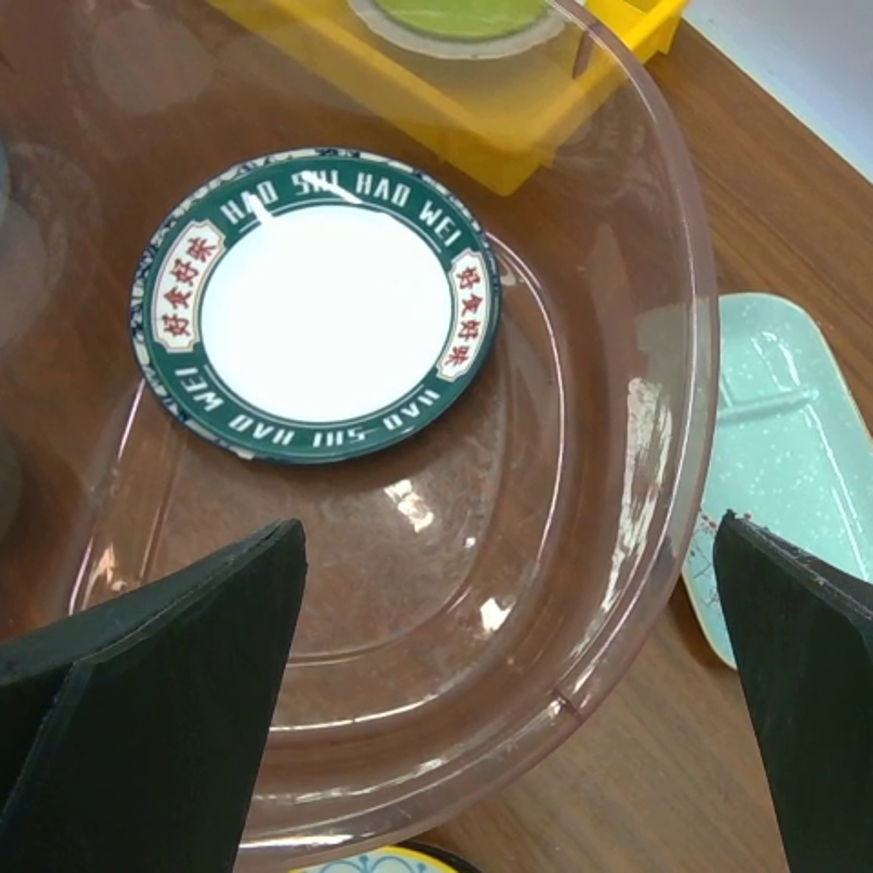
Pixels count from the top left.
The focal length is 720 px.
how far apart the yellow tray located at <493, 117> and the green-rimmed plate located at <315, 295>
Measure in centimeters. 14.8 centimeters or so.
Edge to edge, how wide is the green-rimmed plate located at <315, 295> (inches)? Approximately 8.3 inches.
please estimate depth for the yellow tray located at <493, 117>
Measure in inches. I'd say 16.3 inches.
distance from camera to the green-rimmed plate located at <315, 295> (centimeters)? 42.9 centimeters or so.
